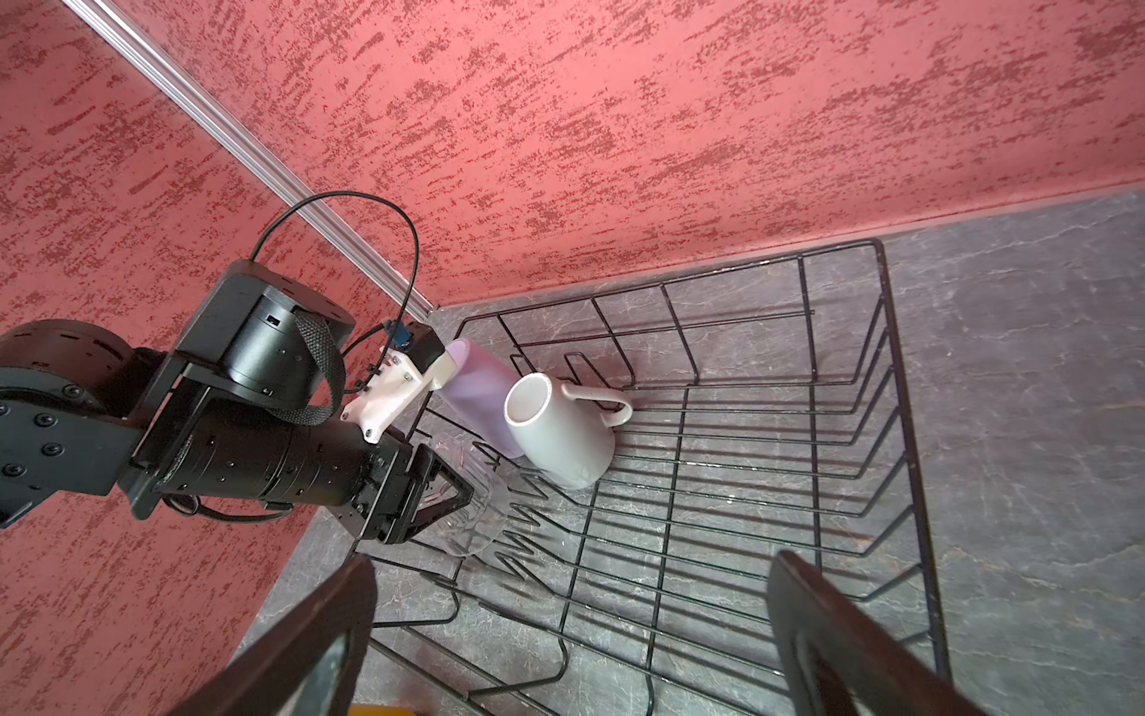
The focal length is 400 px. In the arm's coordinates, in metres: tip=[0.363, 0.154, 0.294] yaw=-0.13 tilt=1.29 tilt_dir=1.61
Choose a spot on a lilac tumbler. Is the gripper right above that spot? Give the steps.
Lilac tumbler: at (477, 384)
Spot straight below the gripper: (785, 710)
Offset right in the picture ≈ -0.190 m
Offset up in the picture ≈ 0.236 m
Picture right, in the arm's axes = (cos(yaw), sin(yaw)) = (cos(-0.13), sin(-0.13)) = (0.992, -0.130)
Picture up, in the arm's axes = (-sin(yaw), cos(yaw)) = (0.130, 0.992)
Move = offset right · picture right + offset up · picture up = -0.190 · (0.992, -0.130) + 0.236 · (0.130, 0.992) = (-0.158, 0.259) m
Target = tip + move = (0.363, 0.154) + (-0.158, 0.259) = (0.205, 0.413) m
Length of the move = √((-0.158)² + 0.259²) = 0.303 m
Lined up (within 0.02 m)? 0.303 ≥ 0.02, so no
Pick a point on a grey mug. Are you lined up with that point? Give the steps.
Grey mug: at (557, 434)
Spot straight below the gripper: (785, 710)
Offset right in the picture ≈ -0.111 m
Offset up in the picture ≈ 0.171 m
Picture right, in the arm's axes = (cos(yaw), sin(yaw)) = (cos(-0.13), sin(-0.13)) = (0.992, -0.130)
Picture up, in the arm's axes = (-sin(yaw), cos(yaw)) = (0.130, 0.992)
Move = offset right · picture right + offset up · picture up = -0.111 · (0.992, -0.130) + 0.171 · (0.130, 0.992) = (-0.088, 0.184) m
Target = tip + move = (0.363, 0.154) + (-0.088, 0.184) = (0.275, 0.338) m
Length of the move = √((-0.088)² + 0.184²) = 0.204 m
Lined up (within 0.02 m)? 0.204 ≥ 0.02, so no
